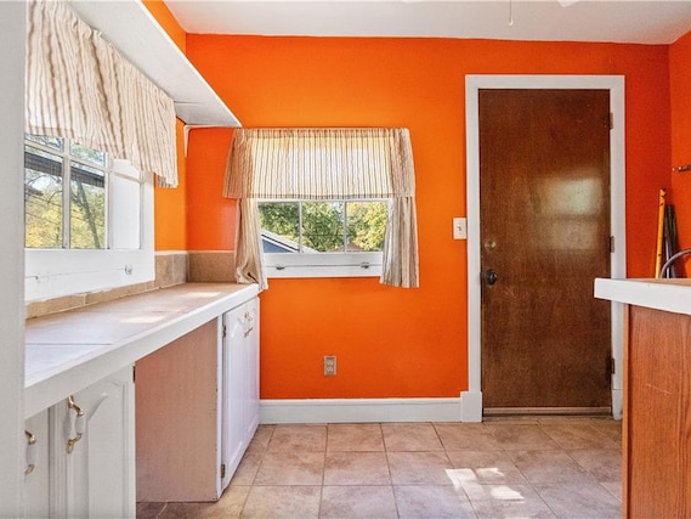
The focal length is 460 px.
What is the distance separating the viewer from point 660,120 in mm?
2998

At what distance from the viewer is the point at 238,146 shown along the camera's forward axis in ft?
9.42

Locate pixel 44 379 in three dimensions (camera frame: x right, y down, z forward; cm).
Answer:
(-52, 21, 81)

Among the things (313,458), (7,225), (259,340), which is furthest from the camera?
(259,340)

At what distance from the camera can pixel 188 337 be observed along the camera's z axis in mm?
1936

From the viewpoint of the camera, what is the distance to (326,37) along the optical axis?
295 cm

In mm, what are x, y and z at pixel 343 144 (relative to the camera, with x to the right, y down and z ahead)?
(-14, -721, 2884)

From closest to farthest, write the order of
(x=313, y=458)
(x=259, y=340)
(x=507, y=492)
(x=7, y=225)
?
(x=7, y=225) → (x=507, y=492) → (x=313, y=458) → (x=259, y=340)

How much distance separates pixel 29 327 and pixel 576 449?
2610 mm

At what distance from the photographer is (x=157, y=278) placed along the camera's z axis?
8.26 ft

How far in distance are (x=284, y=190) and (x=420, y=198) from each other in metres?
0.87

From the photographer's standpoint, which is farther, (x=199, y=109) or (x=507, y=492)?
(x=199, y=109)

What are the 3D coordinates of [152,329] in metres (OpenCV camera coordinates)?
(-0.54, 0.20, 1.29)

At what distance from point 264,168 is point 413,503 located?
202cm

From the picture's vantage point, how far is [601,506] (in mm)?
1943

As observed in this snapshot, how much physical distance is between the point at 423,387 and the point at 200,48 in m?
2.58

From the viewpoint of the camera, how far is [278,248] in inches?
118

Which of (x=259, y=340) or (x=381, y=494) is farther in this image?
(x=259, y=340)

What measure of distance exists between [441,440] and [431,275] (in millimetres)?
995

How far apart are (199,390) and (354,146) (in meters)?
1.71

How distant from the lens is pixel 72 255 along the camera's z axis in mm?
1761

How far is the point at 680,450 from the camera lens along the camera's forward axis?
95 centimetres
